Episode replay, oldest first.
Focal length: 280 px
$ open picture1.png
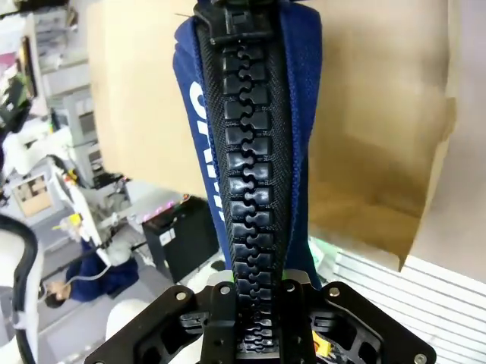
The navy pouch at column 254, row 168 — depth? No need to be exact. 8 centimetres
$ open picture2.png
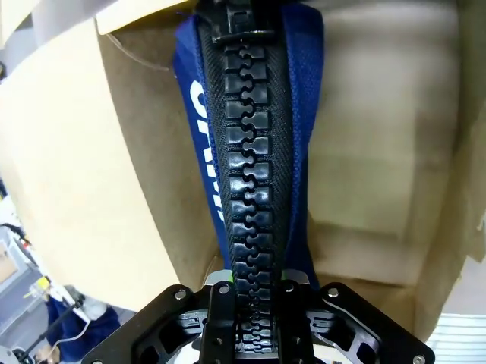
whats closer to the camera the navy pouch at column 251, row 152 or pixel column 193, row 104 the navy pouch at column 251, row 152
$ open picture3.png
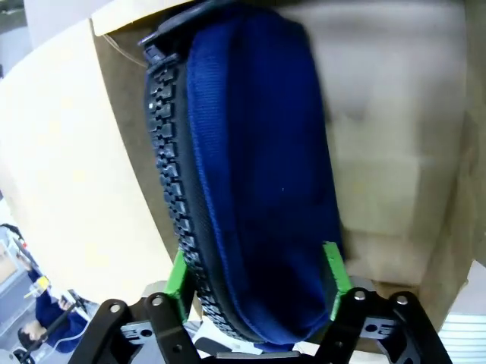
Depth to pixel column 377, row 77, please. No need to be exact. 14 centimetres
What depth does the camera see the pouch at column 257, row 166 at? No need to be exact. 13 centimetres
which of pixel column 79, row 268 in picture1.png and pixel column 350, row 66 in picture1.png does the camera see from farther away pixel column 79, row 268 in picture1.png
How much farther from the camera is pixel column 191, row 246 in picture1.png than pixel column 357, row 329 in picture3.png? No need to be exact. 198 centimetres
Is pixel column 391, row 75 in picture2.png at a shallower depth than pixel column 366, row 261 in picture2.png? yep
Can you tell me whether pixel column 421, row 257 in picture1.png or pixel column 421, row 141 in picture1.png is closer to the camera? pixel column 421, row 141 in picture1.png
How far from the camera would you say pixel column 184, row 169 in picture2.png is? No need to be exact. 19 centimetres
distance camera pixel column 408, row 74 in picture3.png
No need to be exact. 13 centimetres
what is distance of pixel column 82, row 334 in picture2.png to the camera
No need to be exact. 176 centimetres
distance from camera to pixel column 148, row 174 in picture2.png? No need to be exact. 17 centimetres
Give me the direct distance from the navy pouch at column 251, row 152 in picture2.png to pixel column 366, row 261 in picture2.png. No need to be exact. 19 centimetres
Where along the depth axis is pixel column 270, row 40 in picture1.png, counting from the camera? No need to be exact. 7 centimetres
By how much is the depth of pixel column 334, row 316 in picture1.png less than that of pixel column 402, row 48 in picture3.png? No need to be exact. 3 centimetres
